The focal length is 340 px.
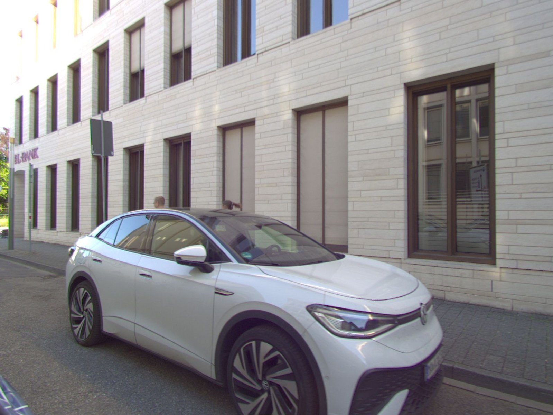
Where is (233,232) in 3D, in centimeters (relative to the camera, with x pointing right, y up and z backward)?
(-38, -21, -299)

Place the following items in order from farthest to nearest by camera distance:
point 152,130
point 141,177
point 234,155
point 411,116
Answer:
point 141,177, point 152,130, point 234,155, point 411,116

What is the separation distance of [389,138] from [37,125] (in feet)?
62.8

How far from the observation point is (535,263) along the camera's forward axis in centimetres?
495

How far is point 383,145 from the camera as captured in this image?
20.7 feet

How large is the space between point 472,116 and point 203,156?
725cm

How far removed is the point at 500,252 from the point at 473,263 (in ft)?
1.33

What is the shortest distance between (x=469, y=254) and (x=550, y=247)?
1.09m

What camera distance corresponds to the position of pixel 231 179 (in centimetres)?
897

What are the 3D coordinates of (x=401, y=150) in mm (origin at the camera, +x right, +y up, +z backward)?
(2186, 970, -6124)

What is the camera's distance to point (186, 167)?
10.2 meters

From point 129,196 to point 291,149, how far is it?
717 centimetres

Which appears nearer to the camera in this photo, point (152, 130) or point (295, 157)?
point (295, 157)

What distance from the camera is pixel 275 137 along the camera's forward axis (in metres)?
7.79

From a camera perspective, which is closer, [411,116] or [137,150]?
[411,116]

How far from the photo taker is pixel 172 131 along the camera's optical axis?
1015 cm

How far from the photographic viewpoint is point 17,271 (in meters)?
9.20

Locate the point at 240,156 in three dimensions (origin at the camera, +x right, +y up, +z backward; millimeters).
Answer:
(-933, 1270, -8796)

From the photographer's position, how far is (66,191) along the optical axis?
1476 cm

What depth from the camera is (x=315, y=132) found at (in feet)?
24.4

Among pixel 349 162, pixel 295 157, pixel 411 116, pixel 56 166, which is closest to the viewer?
pixel 411 116

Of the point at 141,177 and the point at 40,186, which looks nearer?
the point at 141,177

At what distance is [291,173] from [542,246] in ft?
14.6
